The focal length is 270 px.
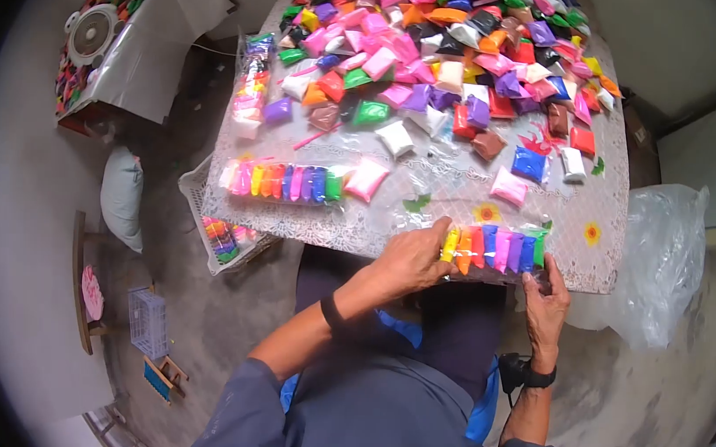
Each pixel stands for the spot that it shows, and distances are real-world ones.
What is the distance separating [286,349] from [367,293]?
0.435ft

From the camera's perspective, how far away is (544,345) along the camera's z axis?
296mm

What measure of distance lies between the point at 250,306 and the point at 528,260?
45.87 inches

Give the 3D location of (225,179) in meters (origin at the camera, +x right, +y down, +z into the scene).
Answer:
(-0.259, -0.084, 0.479)

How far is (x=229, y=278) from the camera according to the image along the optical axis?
1.190 meters

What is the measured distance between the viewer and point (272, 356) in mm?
317

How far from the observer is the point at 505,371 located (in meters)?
0.336

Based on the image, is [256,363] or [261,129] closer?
[256,363]

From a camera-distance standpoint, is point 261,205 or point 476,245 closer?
point 476,245

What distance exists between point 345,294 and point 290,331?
0.089 m

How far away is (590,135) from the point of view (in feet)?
1.196

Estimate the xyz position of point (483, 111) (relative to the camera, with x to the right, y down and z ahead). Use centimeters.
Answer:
(21.1, -19.2, 39.5)

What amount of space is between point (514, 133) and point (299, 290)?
547 mm

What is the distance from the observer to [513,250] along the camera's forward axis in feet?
1.221

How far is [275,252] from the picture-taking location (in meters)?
1.139

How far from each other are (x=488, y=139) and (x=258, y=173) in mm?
413

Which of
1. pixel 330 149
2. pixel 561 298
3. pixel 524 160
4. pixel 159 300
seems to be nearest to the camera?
pixel 561 298

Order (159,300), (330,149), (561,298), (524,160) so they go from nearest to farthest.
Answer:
(561,298)
(524,160)
(330,149)
(159,300)

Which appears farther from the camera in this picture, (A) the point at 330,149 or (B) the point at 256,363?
(A) the point at 330,149

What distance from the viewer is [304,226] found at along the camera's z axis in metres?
0.489

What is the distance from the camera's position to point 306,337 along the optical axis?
0.318m

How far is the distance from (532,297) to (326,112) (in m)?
0.474

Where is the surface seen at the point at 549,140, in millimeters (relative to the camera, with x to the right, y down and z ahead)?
(359, -156, 398)
